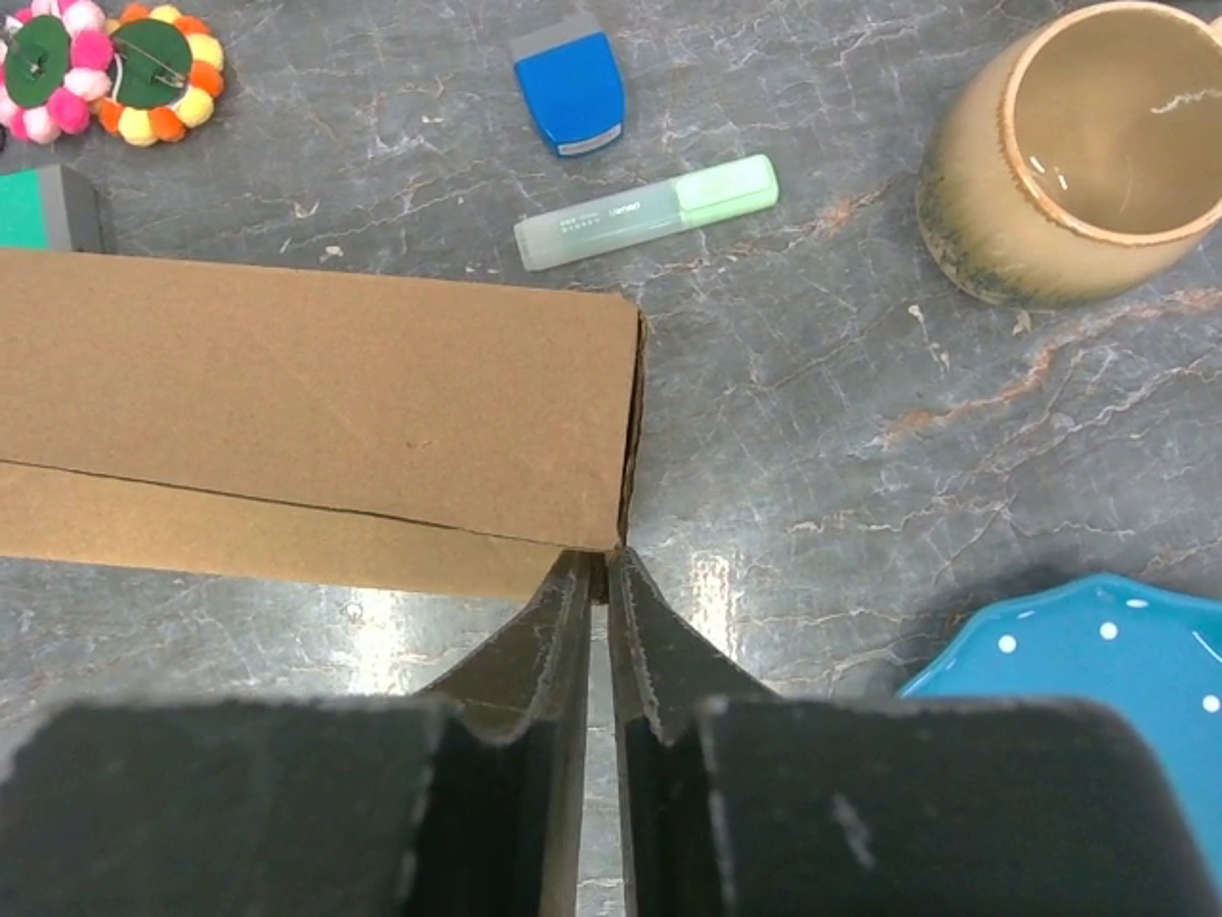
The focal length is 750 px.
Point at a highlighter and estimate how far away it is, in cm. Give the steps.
Position in the image: (711, 195)
Opposite edges: (521, 248), (774, 178)
Size in the image = √((774 − 521)² + (248 − 178)²) = 263 px
Real size ≈ 11.5 cm
Distance = focal length × real size ÷ size in the image = 750 × 11.5 ÷ 263 = 32.8 cm
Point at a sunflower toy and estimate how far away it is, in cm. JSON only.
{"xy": [167, 67], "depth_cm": 33.0}
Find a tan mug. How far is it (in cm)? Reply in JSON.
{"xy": [1072, 172], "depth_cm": 31.6}
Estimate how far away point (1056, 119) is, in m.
0.30
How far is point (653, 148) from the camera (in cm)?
34.2
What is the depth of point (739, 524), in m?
0.33
